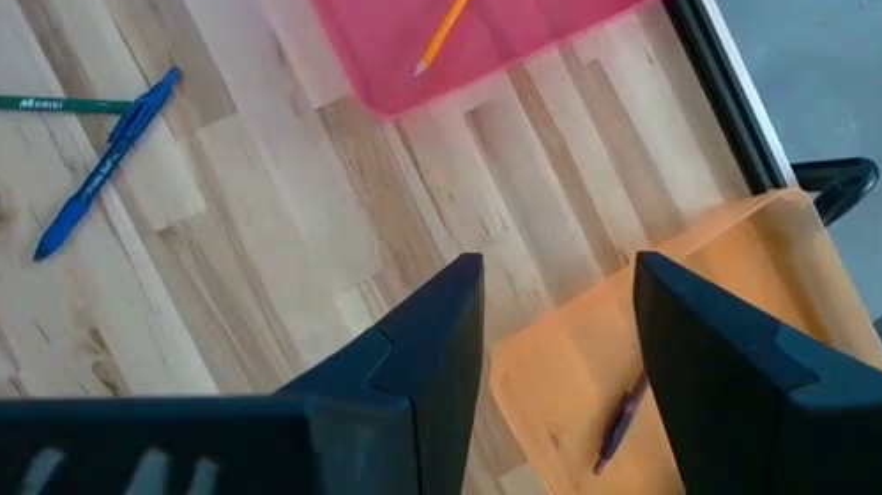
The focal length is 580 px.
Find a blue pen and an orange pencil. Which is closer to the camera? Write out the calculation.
Blue pen: at (135, 122), depth ≈ 35.9 cm
Orange pencil: at (428, 59), depth ≈ 39.6 cm
Compare the depths: 35.9 < 39.6
Closer to the camera: blue pen
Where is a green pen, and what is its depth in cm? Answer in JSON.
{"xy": [4, 103], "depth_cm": 34.6}
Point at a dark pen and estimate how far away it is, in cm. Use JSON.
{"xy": [630, 403], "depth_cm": 42.2}
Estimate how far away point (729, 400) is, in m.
0.071
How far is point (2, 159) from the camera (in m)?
0.345
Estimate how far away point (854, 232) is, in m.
1.491
